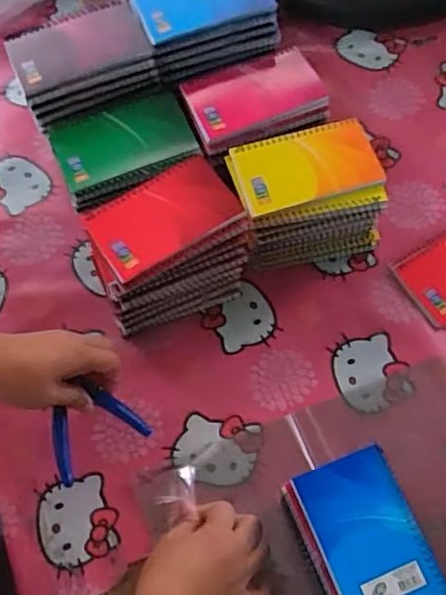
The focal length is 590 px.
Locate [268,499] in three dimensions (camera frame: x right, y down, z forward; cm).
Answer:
(4.2, 18.7, 53.6)

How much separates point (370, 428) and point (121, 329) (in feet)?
0.880

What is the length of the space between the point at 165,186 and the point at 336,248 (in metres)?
0.190

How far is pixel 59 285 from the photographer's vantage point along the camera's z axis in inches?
25.93

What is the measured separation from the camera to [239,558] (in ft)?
1.536

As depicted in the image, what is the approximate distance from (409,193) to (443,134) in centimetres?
10.0

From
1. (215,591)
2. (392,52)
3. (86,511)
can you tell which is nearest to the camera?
(215,591)

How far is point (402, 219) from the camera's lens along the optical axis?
657 millimetres

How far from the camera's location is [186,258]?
55.4cm

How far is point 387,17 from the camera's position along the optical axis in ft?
2.521

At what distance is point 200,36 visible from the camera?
2.020 ft

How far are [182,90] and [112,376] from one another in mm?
303

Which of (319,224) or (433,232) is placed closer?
(319,224)

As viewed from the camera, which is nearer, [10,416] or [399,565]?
[399,565]

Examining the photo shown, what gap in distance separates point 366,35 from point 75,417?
58.9cm

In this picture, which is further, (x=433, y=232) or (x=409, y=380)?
(x=433, y=232)

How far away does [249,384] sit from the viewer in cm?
58.9

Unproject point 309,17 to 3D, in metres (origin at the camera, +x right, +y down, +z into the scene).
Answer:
(0.110, -0.349, 0.774)

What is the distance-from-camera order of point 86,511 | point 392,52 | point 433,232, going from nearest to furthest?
point 86,511 → point 433,232 → point 392,52

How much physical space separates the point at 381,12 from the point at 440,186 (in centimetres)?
25.1

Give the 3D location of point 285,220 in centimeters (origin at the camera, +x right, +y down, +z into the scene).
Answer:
(6.0, -7.2, 56.9)

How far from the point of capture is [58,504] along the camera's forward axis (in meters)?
0.552

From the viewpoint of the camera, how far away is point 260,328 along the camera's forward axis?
0.616 meters
